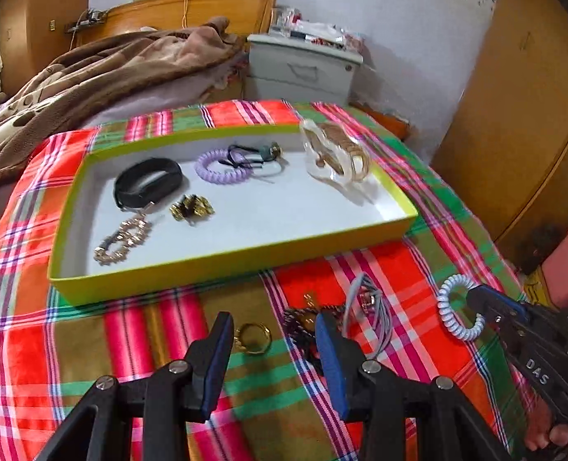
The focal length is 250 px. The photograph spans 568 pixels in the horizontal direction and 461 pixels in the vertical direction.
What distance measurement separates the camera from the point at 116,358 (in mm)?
110

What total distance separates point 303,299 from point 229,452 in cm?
10.6

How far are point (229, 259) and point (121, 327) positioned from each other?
82 mm

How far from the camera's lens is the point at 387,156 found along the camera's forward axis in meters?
0.321

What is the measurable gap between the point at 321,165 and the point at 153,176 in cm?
16.4

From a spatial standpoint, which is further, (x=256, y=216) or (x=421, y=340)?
(x=256, y=216)

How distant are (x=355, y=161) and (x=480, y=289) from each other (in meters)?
0.152

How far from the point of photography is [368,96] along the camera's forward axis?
3.203 feet

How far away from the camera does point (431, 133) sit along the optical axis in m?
1.179

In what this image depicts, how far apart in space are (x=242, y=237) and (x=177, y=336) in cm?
8.5

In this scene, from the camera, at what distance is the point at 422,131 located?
1.187 m

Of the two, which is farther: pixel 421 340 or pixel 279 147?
pixel 279 147

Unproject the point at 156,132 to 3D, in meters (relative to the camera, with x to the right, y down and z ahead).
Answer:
(-0.157, -0.127, 0.272)

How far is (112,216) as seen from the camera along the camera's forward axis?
0.580ft

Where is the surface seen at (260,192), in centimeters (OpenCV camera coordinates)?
(-2.0, -3.4, 22.2)

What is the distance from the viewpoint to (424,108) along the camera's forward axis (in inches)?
43.30

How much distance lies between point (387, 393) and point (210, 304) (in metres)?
0.115

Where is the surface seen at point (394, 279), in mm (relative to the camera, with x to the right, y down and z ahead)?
(88, 37, 186)

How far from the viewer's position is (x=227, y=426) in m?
0.101

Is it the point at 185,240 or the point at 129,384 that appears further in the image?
the point at 185,240

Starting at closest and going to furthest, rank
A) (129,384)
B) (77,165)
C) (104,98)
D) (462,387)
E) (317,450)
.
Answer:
(129,384), (317,450), (462,387), (77,165), (104,98)

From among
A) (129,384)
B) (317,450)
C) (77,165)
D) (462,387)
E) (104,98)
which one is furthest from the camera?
(104,98)

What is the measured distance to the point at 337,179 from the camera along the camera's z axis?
0.758ft
